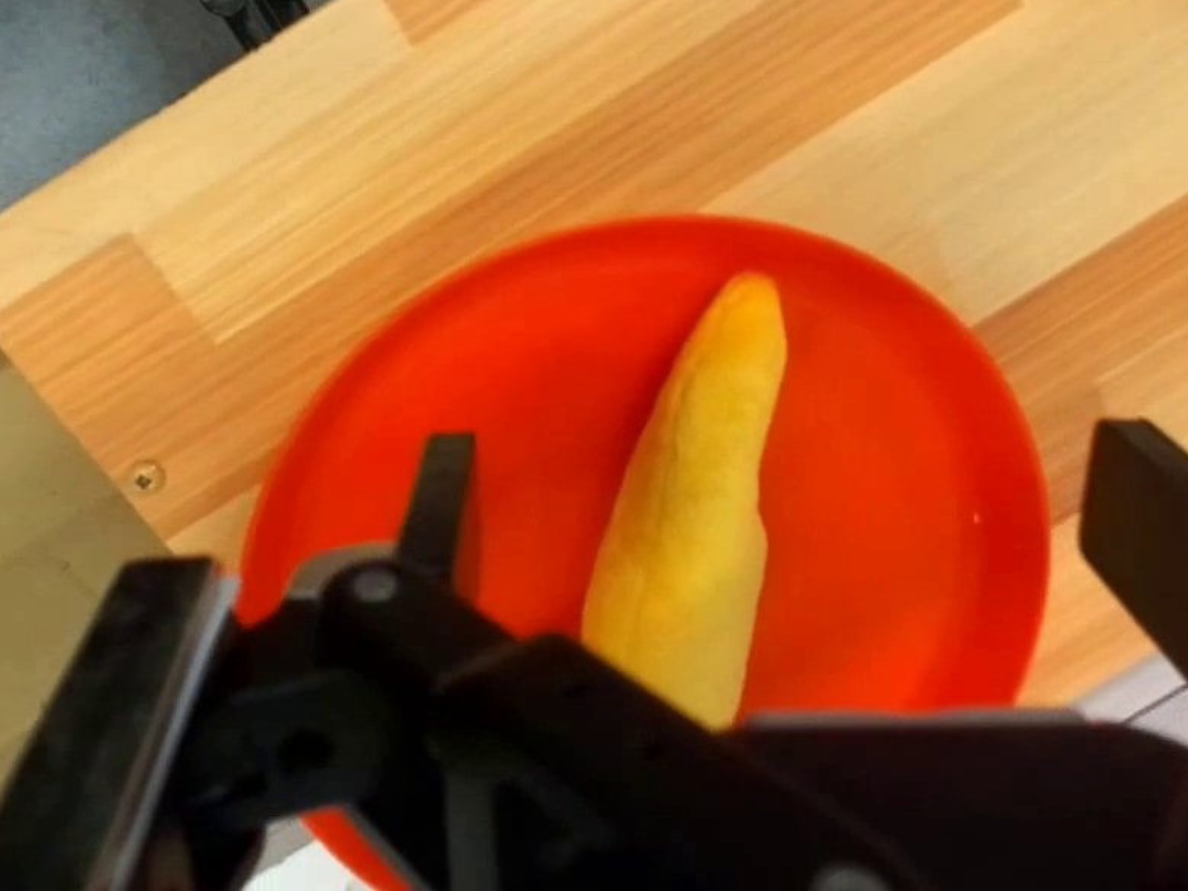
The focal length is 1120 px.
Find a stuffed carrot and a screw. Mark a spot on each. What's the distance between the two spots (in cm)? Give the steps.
Stuffed carrot: at (697, 495), depth ≈ 23.4 cm
Screw: at (145, 479), depth ≈ 24.5 cm
Offset across the image ≈ 12.0 cm
Depth offset = 24.5 − 23.4 = 1.1 cm
Total distance = √(offset across the image² + depth offset²) = √(12.0² + 1.1²) = 12.1 cm
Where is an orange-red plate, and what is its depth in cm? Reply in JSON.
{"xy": [903, 525], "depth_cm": 27.2}
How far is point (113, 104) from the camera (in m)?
0.771
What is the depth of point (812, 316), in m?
0.253
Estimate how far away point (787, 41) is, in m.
0.238
